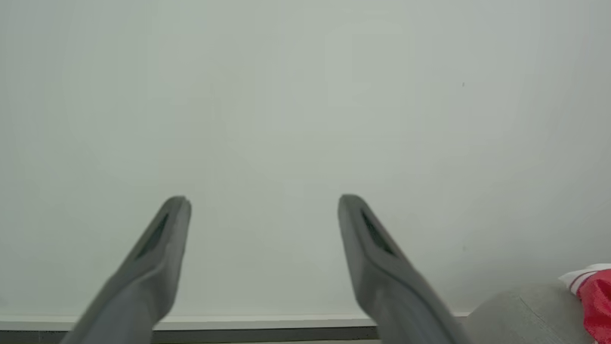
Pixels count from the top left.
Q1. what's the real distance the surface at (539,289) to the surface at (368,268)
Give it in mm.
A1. 635 mm

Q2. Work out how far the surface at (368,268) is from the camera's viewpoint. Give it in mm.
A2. 85 mm

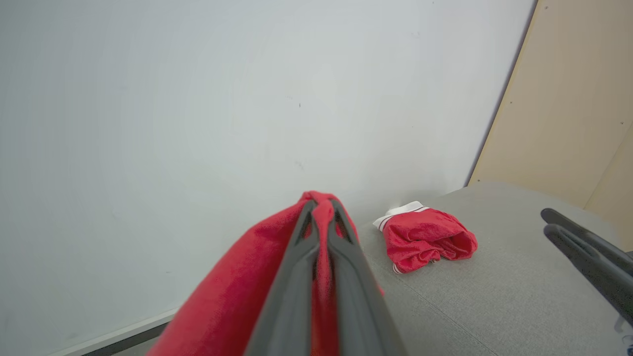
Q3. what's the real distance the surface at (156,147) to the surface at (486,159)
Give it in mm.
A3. 1619 mm

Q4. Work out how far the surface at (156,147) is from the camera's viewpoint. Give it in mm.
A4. 451 mm

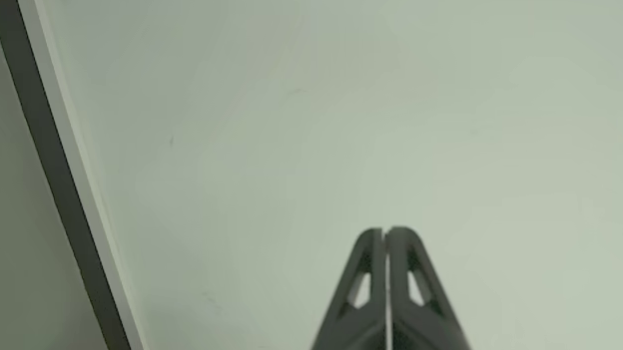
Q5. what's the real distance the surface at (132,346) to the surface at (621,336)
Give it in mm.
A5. 843 mm

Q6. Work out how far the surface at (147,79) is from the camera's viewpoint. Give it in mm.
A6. 665 mm

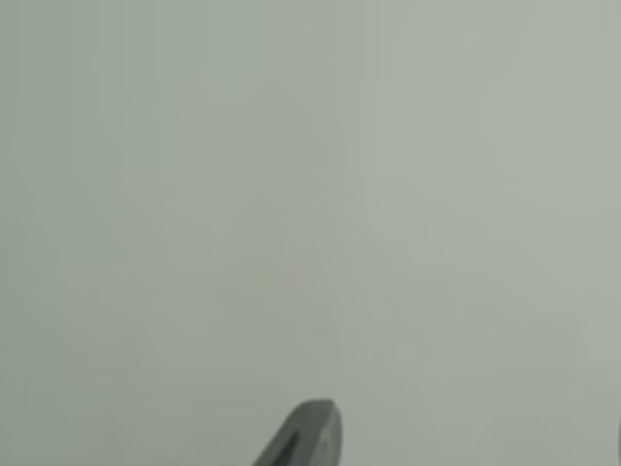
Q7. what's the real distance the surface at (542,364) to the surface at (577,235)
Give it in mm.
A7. 117 mm

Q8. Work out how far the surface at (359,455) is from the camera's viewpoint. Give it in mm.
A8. 690 mm

